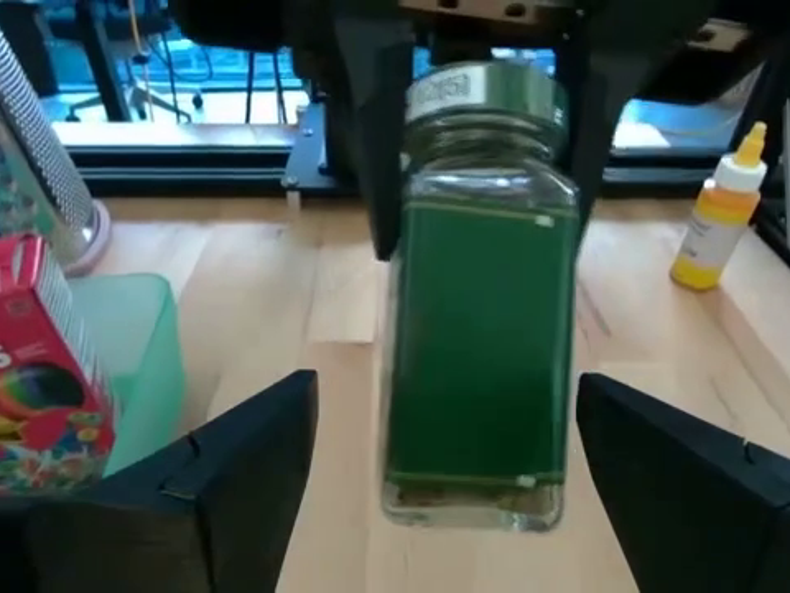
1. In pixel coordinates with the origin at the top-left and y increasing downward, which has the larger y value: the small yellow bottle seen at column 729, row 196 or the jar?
the jar
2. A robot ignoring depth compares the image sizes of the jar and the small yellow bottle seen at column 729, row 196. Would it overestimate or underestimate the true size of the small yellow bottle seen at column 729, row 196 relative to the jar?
underestimate
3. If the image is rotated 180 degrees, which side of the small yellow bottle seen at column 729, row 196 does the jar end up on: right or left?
right
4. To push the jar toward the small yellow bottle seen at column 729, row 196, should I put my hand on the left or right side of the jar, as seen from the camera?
left
